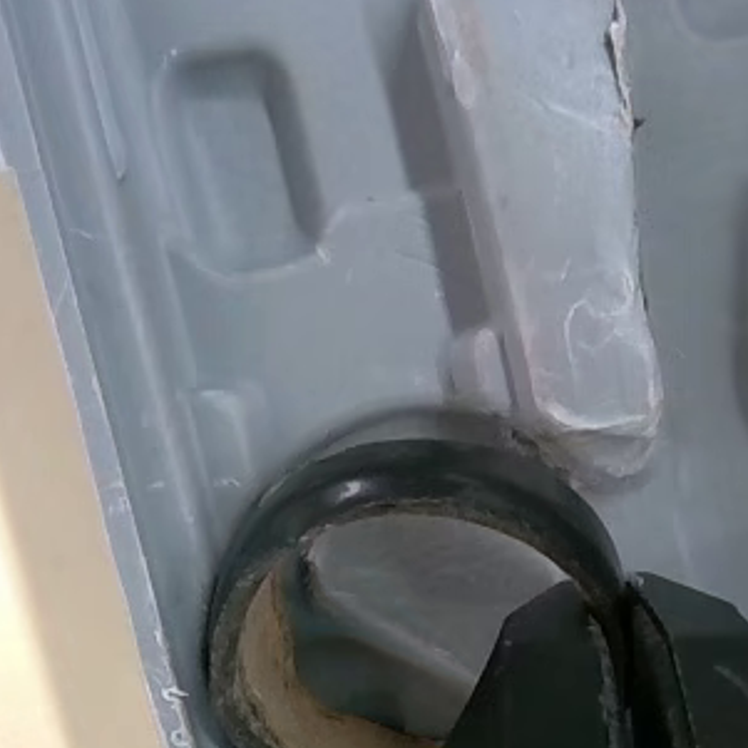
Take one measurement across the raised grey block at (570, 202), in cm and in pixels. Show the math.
Physical size: about 1.8 cm
Endpoints: (472, 224), (635, 189)
Size in pixels = sqrt((635 - 472)^2 + (224 - 189)^2) = 167 px
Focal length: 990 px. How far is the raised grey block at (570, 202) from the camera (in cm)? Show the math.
Depth = focal length * physical size / size in pixels = 990 * 1.8 / 167 = 10.7 cm
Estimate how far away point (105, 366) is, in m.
0.092
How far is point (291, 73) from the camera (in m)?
0.111
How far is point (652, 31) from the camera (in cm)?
11.9
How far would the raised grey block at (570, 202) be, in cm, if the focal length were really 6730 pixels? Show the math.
Depth = focal length * physical size / size in pixels = 6730 * 1.8 / 167 = 72.5 cm
